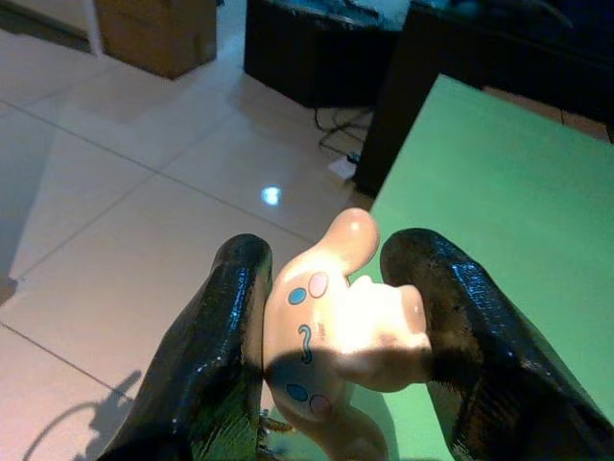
The distance between the lens and point [62, 287] is 80.7 cm.
Relative to the camera, point [72, 355] sits at a depth of 72.1 cm.
The depth at the cream cartoon-dog charm seen at [338, 316] is 7.5 cm.
Relative to the camera, point [528, 215] is deeper than point [578, 286] by 4.8 cm.
Point [579, 298] is at a depth of 27.0 cm.
